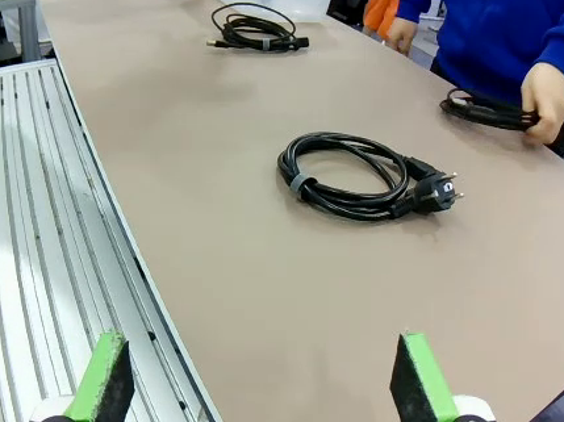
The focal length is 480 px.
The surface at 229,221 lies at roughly 390 mm from the camera.
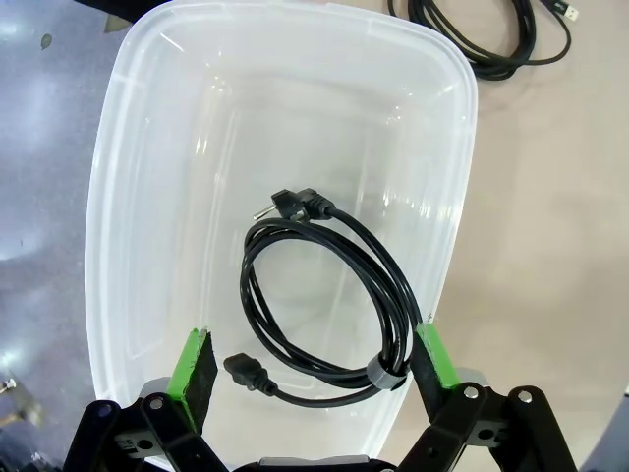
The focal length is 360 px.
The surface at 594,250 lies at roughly 278 mm from the camera.
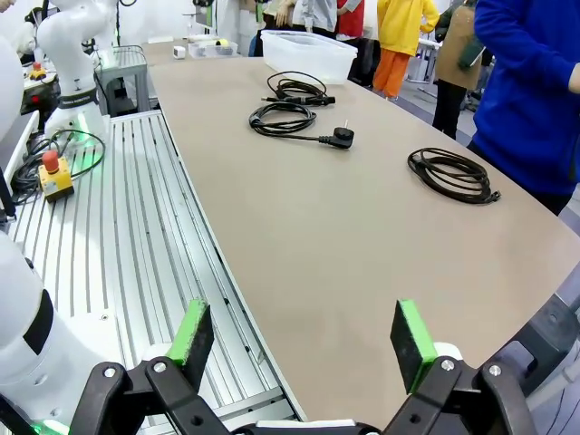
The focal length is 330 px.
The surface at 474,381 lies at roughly 90 mm from the camera.
